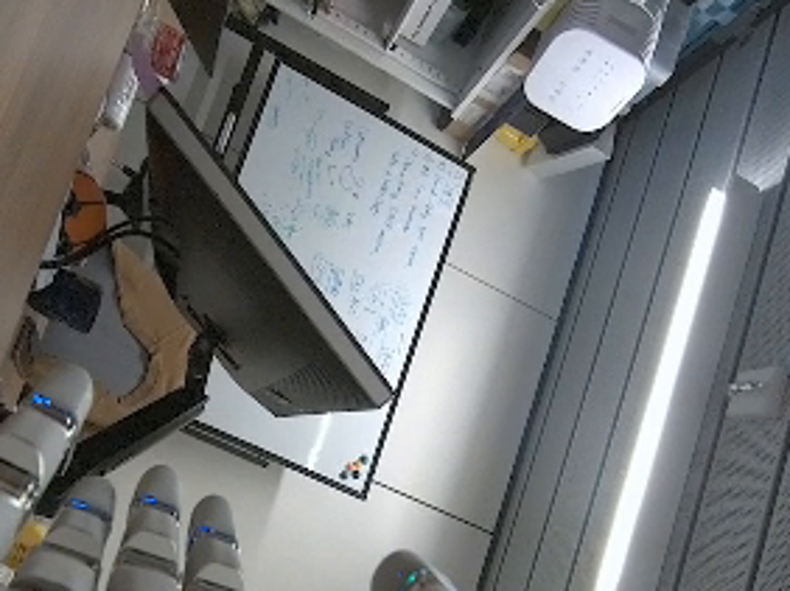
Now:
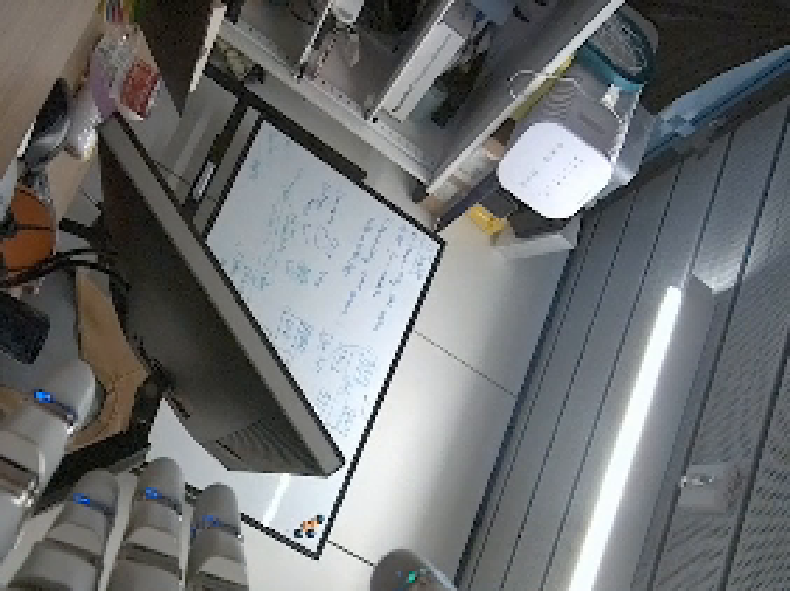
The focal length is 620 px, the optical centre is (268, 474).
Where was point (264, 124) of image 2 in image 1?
[281, 67]
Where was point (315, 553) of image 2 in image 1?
[361, 493]
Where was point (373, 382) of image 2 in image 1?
[409, 319]
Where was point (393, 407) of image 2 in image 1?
[430, 343]
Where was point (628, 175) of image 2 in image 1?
[664, 75]
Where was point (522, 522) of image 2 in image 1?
[566, 446]
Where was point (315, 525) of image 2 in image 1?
[360, 466]
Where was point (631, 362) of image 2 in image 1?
[674, 273]
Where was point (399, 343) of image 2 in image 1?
[432, 276]
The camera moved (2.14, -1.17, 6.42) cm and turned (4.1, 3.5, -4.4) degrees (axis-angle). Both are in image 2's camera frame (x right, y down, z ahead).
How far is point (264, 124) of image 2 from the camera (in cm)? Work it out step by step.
In image 1: (281, 67)
Lens distortion: small, but non-square pixels can throw off triangulation
Depth: about 214.2 cm
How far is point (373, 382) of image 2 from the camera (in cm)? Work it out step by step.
In image 1: (409, 319)
Lens distortion: small, but non-square pixels can throw off triangulation
Depth: about 222.1 cm
